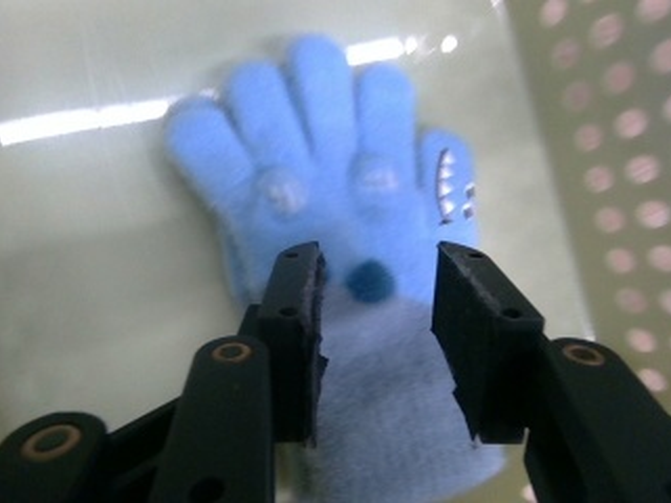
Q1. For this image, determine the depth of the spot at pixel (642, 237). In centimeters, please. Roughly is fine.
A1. 15cm.

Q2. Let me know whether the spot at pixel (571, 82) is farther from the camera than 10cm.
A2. Yes.

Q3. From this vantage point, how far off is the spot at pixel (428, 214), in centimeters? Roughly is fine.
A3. 13cm.

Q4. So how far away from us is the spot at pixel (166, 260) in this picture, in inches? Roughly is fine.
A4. 5in.

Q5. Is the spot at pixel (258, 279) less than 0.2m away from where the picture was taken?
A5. Yes.

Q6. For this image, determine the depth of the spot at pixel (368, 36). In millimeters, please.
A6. 157mm.

